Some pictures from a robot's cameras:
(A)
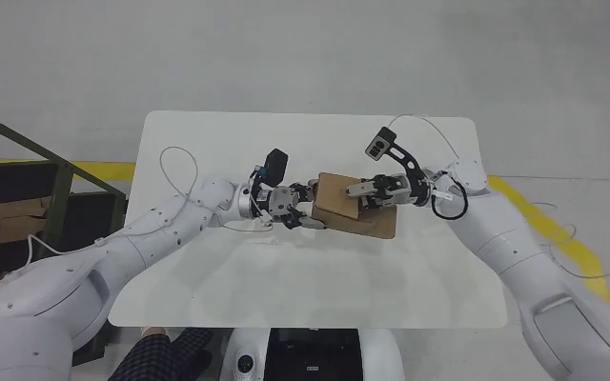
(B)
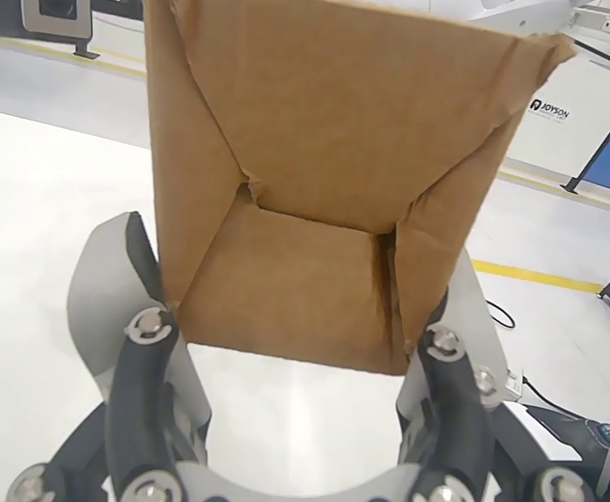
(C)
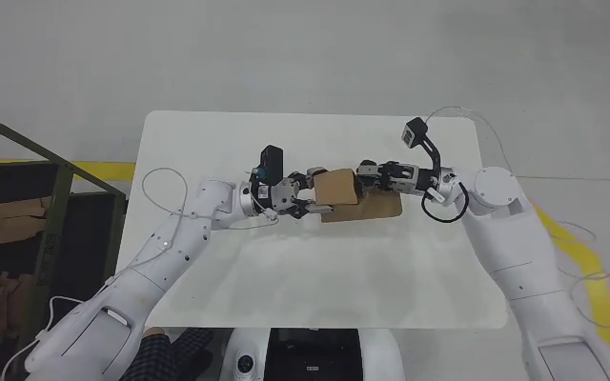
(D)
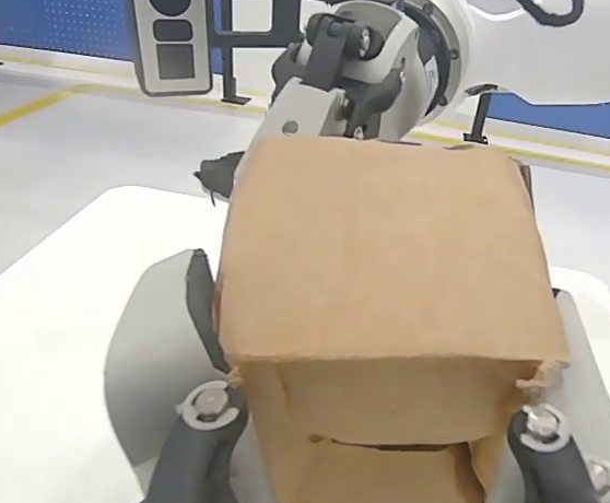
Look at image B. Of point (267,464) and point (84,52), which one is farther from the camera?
point (84,52)
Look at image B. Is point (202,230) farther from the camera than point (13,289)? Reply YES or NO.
NO
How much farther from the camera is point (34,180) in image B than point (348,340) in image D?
32.9 cm
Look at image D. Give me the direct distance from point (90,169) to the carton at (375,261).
230.3 cm
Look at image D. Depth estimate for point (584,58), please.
29.7 cm
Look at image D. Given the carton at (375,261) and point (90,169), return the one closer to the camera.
the carton at (375,261)
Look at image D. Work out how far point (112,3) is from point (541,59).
323.0 cm
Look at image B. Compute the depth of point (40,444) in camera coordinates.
23.0 cm
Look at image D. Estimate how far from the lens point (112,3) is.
305.9 cm
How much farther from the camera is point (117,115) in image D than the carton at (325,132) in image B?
271.3 cm
